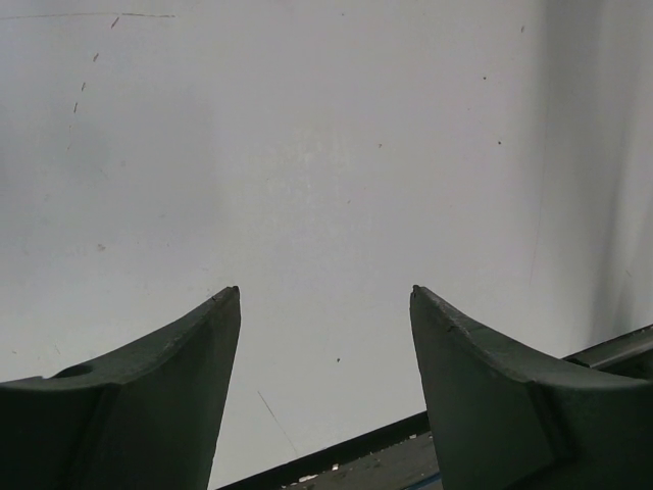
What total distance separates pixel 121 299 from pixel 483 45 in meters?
0.288

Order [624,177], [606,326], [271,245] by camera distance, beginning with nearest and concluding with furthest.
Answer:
[271,245], [624,177], [606,326]

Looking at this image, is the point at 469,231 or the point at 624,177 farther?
the point at 624,177

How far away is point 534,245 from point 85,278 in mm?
344

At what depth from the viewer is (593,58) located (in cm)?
31.9

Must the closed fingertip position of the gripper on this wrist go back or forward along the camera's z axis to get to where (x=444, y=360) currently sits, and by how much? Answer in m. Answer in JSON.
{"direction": "back", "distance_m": 0.043}

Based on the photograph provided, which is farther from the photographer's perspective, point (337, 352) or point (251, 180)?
point (337, 352)

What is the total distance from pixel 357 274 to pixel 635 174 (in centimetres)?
30.5

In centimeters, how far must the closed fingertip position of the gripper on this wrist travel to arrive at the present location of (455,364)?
6.3

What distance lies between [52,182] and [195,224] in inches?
2.87

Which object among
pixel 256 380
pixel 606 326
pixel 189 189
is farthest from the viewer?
pixel 606 326

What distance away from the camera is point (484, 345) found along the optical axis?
89 mm

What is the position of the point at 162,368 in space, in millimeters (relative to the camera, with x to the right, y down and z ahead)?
(-33, 25, 81)

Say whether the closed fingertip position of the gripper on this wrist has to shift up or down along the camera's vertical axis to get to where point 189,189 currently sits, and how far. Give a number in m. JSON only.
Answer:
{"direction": "up", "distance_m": 0.049}

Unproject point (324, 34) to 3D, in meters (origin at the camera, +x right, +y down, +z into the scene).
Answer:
(-0.001, -0.123, 0.234)

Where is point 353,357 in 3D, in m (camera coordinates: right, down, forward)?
(0.021, 0.087, 0.306)

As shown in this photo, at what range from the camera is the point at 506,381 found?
0.070 m

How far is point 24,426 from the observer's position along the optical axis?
4.9 centimetres

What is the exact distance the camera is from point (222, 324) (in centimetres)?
12.6

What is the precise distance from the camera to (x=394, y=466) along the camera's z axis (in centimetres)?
35.4

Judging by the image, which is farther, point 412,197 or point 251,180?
point 412,197

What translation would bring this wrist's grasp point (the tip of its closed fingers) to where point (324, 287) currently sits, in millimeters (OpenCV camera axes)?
(1, 12, 130)

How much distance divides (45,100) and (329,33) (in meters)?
0.154

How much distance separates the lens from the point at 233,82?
0.222 metres

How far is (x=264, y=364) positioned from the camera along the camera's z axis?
0.912ft

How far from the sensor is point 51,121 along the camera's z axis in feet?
0.641

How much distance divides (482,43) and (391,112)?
8.5 centimetres
